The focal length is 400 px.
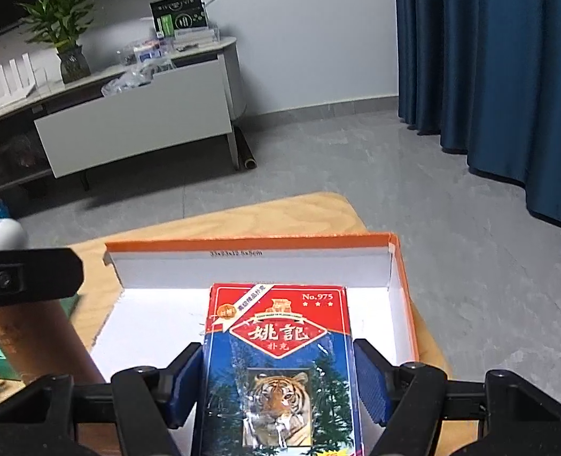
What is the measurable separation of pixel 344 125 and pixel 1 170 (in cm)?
142.0

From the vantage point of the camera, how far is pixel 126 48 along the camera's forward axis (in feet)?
4.173

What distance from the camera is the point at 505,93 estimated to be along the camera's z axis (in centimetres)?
101.6

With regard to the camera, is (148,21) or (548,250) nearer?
(548,250)

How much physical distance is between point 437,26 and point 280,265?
1392 millimetres

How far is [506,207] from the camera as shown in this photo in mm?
1051

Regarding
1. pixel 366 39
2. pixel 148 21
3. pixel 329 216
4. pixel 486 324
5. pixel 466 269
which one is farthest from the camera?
pixel 366 39

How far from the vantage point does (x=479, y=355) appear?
25.98 inches

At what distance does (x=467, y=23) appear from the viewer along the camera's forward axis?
1089mm

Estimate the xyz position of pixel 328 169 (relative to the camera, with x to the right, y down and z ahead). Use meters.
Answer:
(0.166, -0.203, 1.356)

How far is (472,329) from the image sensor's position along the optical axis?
716 millimetres

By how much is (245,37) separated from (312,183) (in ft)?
2.362

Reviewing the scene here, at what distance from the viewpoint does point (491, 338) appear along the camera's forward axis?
690 mm

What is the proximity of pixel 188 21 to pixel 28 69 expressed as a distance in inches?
27.07

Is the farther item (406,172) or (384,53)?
(384,53)

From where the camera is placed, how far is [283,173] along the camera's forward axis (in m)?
1.363

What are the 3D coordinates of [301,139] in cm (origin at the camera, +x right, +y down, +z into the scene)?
(8.6, -36.1, 159.3)

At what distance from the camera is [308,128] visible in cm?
169.5

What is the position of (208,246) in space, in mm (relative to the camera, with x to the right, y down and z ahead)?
(-51, 13, 278)

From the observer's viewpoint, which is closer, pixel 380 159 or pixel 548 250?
pixel 548 250

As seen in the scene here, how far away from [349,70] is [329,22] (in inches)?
9.40

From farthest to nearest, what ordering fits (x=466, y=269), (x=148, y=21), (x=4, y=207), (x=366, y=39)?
(x=366, y=39) > (x=148, y=21) > (x=4, y=207) > (x=466, y=269)

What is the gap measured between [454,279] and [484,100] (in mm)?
617
